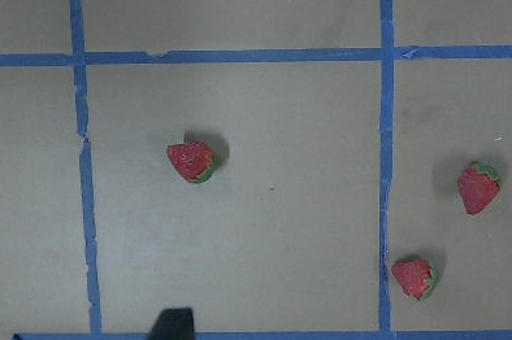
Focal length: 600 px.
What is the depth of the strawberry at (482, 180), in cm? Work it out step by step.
Physical size ≈ 3.4 cm
Endpoints: (463, 200), (494, 169)
Size in pixels = √((494 - 463)² + (200 - 169)²) = 44 px
Depth = focal length × physical size / size in pixels = 600 × 3.4 / 44 = 46.4 cm
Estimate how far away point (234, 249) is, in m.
0.499
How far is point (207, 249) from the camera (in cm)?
49.9
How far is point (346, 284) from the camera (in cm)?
50.3
